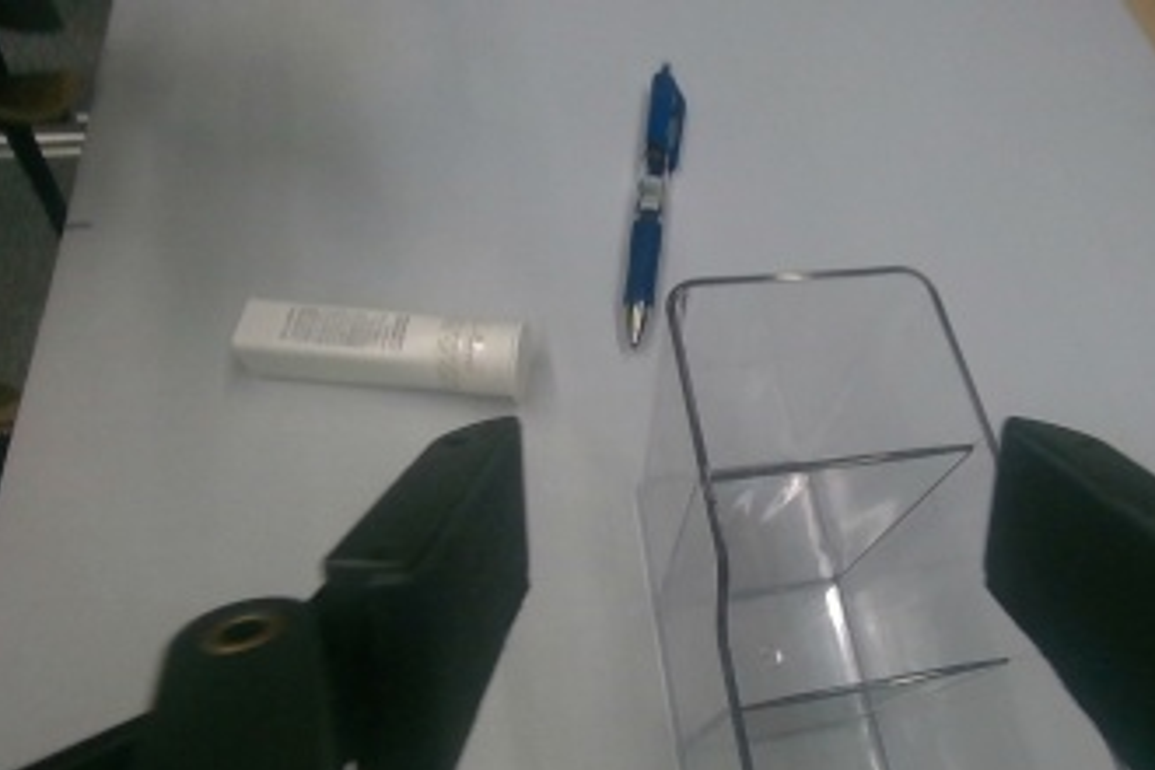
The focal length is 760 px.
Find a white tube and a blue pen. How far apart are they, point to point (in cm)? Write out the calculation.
White tube: pixel (295, 341), depth ≈ 23.7 cm
Blue pen: pixel (666, 103), depth ≈ 32.4 cm
Difference in the image plane ≈ 16.0 cm
Depth difference = 32.4 − 23.7 = 8.7 cm
Total distance = √(difference in the image plane² + depth difference²) = √(16.0² + 8.7²) = 18.2 cm
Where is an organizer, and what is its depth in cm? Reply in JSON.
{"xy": [880, 722], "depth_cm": 22.5}
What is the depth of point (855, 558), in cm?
22.4
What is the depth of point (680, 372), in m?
0.153
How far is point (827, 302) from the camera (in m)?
0.175
